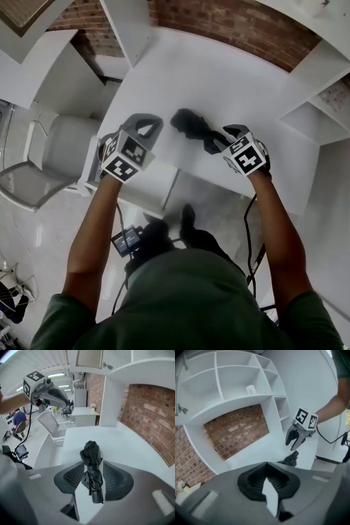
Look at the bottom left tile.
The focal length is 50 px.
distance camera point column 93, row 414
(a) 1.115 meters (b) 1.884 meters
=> (a)
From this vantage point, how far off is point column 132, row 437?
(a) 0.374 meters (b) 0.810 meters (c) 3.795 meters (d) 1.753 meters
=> (a)
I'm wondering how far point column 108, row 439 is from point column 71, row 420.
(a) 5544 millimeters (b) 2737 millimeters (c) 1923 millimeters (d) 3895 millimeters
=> (b)
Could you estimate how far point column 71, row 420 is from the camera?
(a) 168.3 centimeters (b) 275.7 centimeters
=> (b)
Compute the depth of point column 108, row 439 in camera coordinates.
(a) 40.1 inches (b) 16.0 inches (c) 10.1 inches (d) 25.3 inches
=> (b)
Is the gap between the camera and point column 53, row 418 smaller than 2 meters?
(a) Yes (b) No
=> (a)
